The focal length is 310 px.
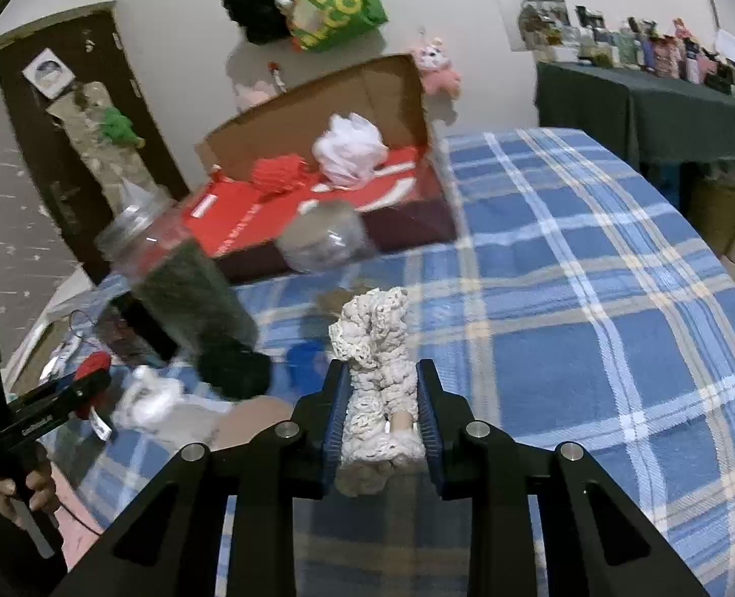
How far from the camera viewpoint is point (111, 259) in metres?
0.138

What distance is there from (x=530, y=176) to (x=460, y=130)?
1.084m

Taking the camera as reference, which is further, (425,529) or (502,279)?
(502,279)

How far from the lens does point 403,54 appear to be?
12.23 inches

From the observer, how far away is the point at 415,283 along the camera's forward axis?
203 millimetres

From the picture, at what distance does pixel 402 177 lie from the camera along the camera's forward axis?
1.100 feet

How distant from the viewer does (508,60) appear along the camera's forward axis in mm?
870

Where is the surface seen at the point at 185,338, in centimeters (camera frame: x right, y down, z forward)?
(-11.9, 2.7, 18.0)

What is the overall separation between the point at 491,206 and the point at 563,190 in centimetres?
6.9

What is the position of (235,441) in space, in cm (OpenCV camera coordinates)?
(-7.3, 7.9, 15.0)

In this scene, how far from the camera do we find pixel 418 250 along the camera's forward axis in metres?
0.228

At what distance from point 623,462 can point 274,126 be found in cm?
52.7

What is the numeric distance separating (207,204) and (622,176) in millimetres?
541

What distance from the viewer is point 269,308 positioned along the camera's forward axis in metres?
0.240

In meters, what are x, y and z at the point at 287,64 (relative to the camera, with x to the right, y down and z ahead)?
(-0.351, -0.980, 1.025)

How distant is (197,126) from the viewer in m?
1.262

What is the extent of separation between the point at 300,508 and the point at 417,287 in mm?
147

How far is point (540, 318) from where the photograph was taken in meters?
0.147

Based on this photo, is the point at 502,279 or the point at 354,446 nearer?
the point at 354,446

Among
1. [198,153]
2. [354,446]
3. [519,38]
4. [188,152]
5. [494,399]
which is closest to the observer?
[354,446]

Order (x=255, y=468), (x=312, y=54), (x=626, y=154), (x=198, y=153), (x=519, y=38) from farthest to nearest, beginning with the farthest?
(x=312, y=54), (x=519, y=38), (x=626, y=154), (x=198, y=153), (x=255, y=468)

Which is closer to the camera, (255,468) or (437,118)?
(255,468)

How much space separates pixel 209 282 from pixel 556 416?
0.662 feet
